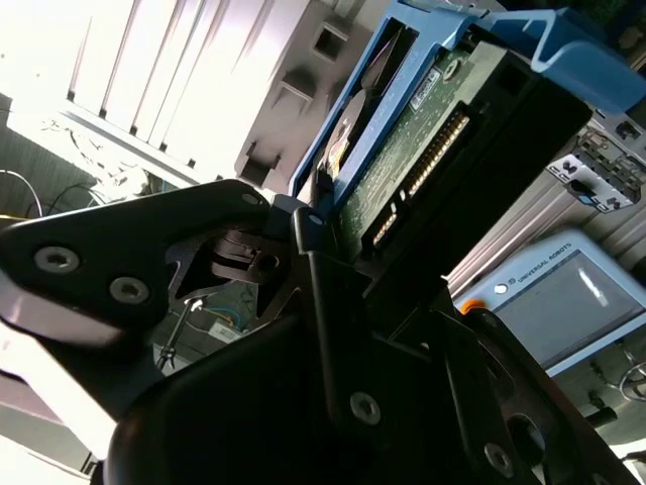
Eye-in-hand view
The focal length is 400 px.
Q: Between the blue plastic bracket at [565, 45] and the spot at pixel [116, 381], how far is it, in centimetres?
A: Approximately 10 centimetres.
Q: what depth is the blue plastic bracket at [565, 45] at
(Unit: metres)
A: It's roughly 0.08 metres from the lens.
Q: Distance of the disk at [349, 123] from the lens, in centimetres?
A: About 18 centimetres.
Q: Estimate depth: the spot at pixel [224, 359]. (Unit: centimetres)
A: Its depth is about 7 centimetres.
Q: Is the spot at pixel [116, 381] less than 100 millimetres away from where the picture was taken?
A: Yes.
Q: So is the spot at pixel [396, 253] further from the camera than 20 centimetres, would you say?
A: No.
